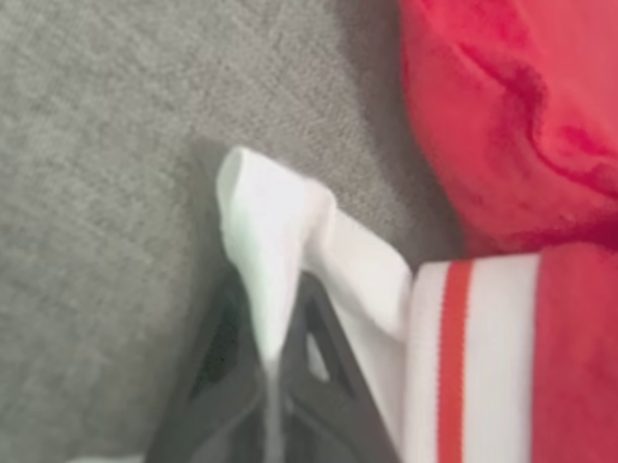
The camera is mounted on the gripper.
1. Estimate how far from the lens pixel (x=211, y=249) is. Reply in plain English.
About 9.4 centimeters from the camera.
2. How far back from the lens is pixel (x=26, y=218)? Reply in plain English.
The depth is 7.9 centimeters.
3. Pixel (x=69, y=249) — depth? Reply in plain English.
About 8.2 centimeters.
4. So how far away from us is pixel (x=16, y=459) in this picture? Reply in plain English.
Depth: 7.7 centimeters.
